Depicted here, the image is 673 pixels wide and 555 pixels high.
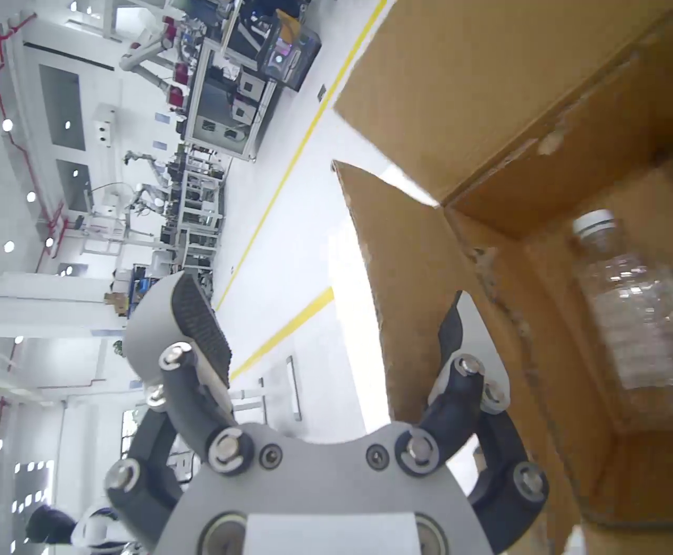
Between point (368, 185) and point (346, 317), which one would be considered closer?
point (368, 185)

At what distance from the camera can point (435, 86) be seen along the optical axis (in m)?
0.174

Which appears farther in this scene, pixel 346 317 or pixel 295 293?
pixel 295 293

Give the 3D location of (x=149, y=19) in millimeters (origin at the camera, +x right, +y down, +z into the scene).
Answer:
(-2754, -4018, 3425)

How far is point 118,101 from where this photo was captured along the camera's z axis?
418.9 cm

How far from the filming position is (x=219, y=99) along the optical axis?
9.515 feet

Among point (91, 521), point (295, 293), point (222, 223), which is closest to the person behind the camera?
point (91, 521)

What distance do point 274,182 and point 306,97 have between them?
33.33 inches

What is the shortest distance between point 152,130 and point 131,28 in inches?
62.43

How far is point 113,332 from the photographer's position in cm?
524.5

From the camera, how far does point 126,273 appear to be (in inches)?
210.86

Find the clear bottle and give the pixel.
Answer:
[621, 309]

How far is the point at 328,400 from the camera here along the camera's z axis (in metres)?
1.579

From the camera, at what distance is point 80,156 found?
184.69 inches

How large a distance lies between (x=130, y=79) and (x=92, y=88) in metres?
0.760

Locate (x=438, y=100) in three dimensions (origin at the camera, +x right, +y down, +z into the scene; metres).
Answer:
(0.082, -0.132, 0.178)

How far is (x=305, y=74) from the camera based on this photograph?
2.252 metres

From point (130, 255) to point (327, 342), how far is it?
585.0 centimetres
